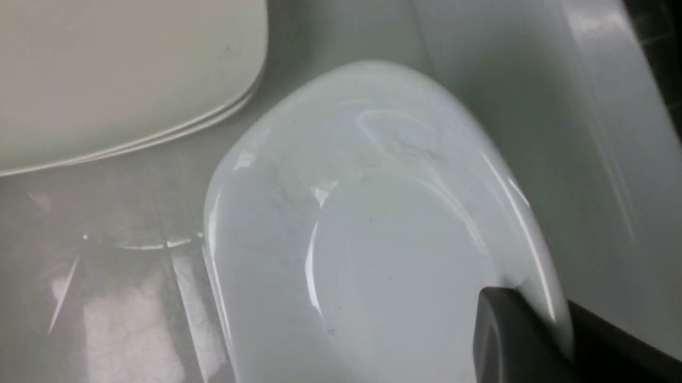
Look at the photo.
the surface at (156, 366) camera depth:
11.1 inches.
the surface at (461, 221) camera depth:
6.5 inches.
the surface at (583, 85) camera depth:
10.7 inches.
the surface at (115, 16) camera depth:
11.2 inches.
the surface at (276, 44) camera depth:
11.4 inches.
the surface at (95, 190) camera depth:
11.5 inches.
